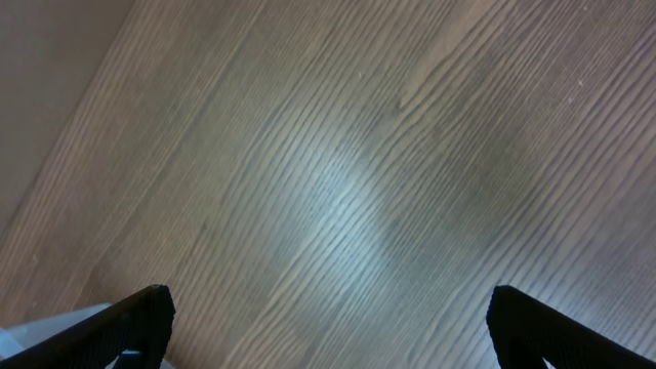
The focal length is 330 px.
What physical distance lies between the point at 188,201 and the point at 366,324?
0.264 metres

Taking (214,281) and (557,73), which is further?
(214,281)

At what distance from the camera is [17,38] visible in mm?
360

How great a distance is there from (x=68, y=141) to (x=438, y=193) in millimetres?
500

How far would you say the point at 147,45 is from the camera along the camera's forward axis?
0.440 meters

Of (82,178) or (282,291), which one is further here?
(82,178)

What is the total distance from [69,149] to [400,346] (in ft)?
1.666

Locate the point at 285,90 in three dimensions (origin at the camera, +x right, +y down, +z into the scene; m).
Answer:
(-0.047, -0.111, 0.399)

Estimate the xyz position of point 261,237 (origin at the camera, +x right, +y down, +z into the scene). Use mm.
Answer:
(-76, 65, 402)

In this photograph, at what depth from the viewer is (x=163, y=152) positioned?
0.432m

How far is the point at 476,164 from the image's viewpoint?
35.4 cm

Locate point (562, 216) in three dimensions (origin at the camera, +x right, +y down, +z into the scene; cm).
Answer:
(24.2, 3.4, 33.6)

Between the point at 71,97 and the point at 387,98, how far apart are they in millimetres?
423

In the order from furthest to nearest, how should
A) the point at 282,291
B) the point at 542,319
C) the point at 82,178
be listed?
the point at 82,178 → the point at 282,291 → the point at 542,319

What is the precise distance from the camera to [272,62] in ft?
1.324

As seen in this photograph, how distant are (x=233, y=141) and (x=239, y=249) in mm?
133

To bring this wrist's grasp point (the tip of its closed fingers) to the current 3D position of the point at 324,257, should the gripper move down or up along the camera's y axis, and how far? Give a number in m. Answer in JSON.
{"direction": "down", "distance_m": 0.051}

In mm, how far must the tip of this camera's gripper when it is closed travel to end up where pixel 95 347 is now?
54

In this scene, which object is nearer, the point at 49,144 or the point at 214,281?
the point at 214,281

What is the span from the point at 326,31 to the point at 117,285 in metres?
0.426

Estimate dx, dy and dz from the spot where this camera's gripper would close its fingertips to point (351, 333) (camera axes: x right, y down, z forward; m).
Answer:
(0.030, 0.137, 0.283)

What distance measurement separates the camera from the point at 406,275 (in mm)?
366

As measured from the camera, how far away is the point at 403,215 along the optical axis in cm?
36.8

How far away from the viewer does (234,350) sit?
406mm

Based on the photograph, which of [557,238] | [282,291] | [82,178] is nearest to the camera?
[557,238]

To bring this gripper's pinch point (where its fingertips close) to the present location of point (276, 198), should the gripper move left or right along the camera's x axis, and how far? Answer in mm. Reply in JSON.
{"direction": "left", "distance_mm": 58}

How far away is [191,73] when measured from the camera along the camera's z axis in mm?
426
